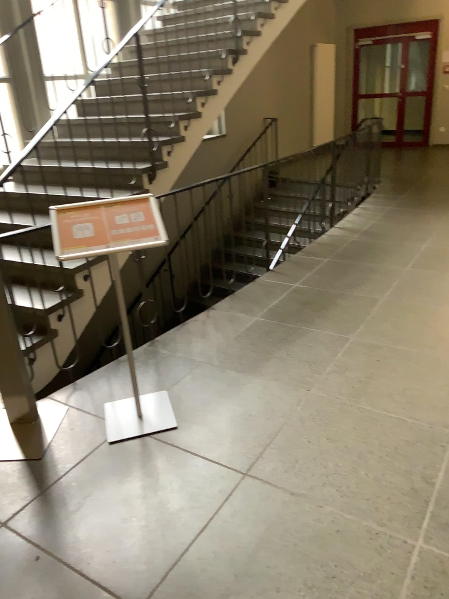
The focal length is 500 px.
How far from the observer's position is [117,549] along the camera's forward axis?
1758mm

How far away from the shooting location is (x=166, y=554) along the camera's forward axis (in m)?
1.73

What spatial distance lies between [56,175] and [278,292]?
7.09 feet

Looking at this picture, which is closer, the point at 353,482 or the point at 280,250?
the point at 353,482

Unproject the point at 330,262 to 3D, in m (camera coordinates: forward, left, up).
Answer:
(4.38, -0.94, 0.27)

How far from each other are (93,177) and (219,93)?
1.42 meters

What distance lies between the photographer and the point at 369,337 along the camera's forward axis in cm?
308

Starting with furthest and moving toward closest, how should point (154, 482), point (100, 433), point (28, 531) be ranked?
point (100, 433)
point (154, 482)
point (28, 531)

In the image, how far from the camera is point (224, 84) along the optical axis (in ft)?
15.0

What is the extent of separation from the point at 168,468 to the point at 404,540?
96cm

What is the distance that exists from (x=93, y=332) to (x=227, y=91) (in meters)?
2.70

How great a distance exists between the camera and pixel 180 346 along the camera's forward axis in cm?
312

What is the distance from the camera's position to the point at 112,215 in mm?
2117

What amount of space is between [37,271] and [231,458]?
6.32 feet

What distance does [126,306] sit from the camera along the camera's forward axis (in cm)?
307

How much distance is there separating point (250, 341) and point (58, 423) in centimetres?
124

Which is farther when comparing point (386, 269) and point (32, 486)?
point (386, 269)

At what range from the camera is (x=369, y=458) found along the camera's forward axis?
6.86 feet

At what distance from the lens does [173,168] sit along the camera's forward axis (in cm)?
411

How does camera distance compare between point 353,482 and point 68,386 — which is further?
point 68,386

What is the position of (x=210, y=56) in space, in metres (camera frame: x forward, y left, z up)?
(4.31, 0.11, 2.06)

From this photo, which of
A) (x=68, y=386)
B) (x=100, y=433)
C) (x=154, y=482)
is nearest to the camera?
(x=154, y=482)

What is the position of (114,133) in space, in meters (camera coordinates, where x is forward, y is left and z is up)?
(4.57, 1.00, 1.47)
